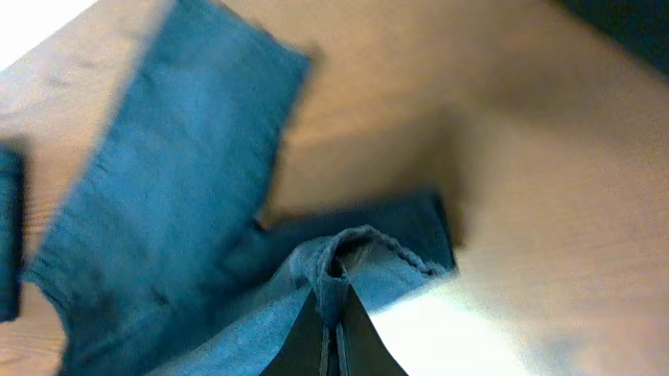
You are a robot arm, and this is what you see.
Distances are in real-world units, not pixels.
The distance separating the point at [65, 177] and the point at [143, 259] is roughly 23 cm.
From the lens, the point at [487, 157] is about 26 cm away.
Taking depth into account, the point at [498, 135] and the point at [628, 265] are 12 cm apart.
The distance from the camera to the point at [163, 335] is 39 cm.
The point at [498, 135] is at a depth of 26 cm.
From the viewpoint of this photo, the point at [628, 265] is 22 cm away.
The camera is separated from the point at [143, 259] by 42 cm.
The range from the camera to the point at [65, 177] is 52 cm.
